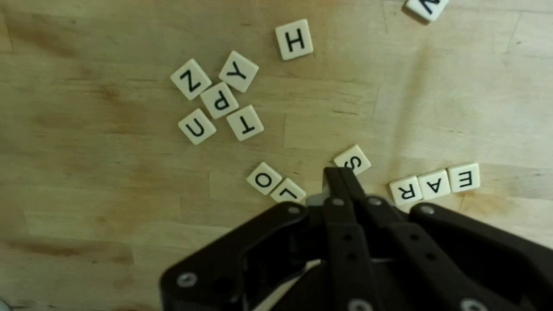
Query: Give me the depth of the spot at pixel (x=312, y=217).
Result: It's about 12.6 centimetres away.
Query: Is the spot at pixel (x=137, y=120) less than 50 centimetres out from the lens?
Result: Yes.
Query: What's the z-distance of the spot at pixel (x=58, y=255) from the camera?
Result: 26.2 centimetres.
